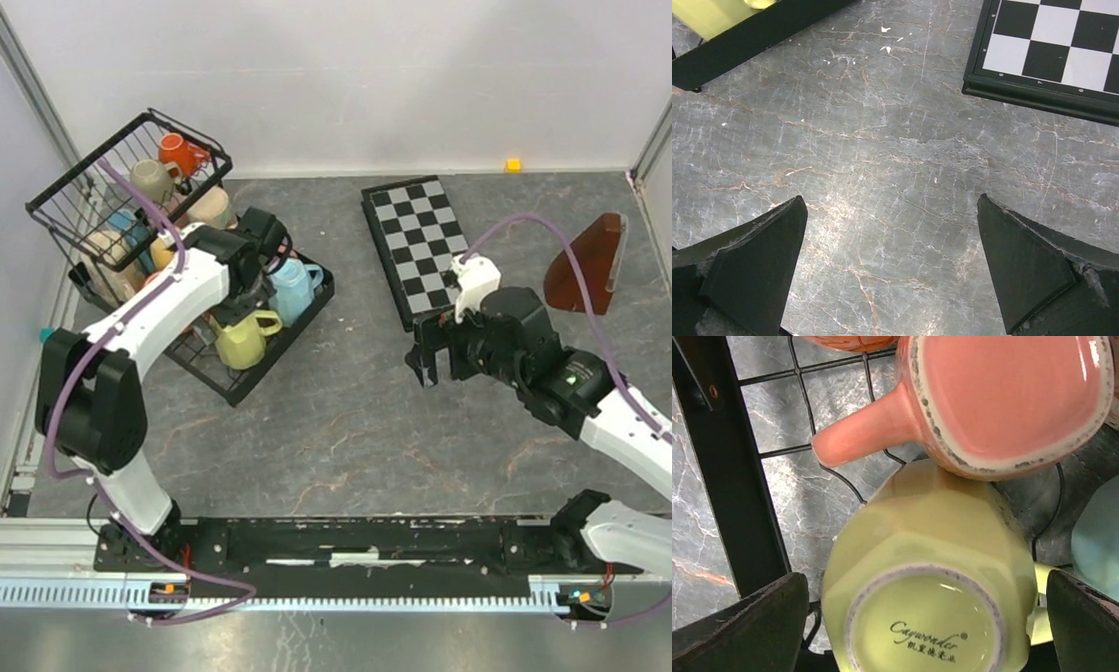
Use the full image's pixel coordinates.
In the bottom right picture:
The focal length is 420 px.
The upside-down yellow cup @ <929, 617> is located 31 mm from the end effector's fingertips.
